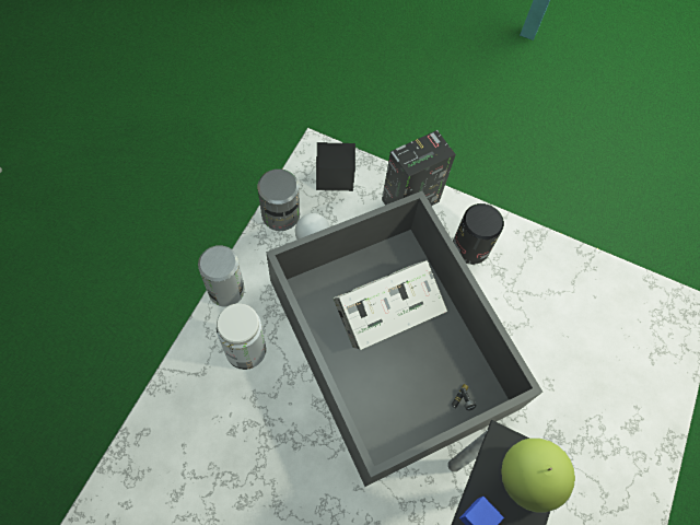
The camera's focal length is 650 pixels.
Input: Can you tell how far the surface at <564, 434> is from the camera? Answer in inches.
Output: ~43.2 inches.
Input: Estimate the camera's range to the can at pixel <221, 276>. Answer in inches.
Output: ~41.7 inches.
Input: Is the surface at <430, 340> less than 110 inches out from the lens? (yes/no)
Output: Yes.
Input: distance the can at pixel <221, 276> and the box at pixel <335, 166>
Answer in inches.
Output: ~12.3 inches.
